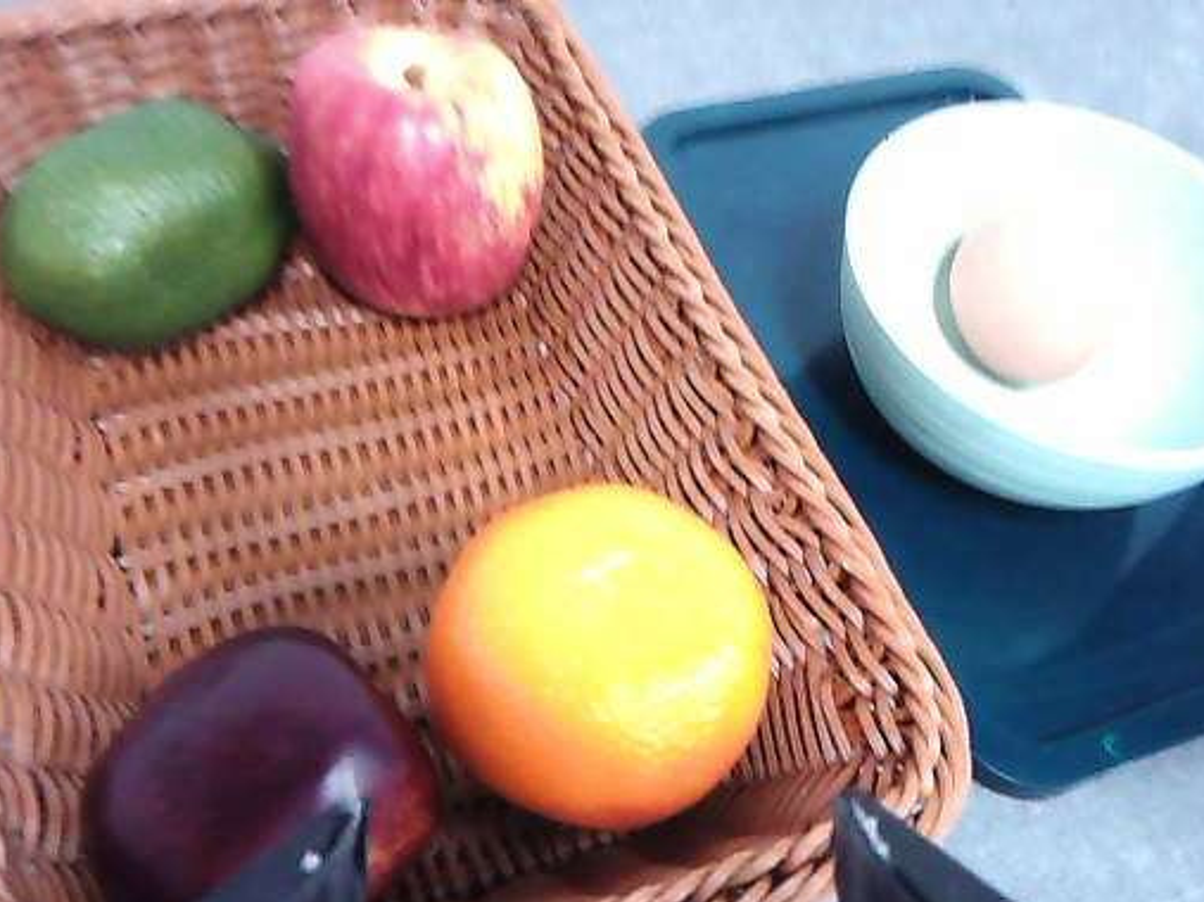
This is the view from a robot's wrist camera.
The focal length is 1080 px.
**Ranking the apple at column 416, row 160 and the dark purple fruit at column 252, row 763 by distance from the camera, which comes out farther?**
The apple is deeper.

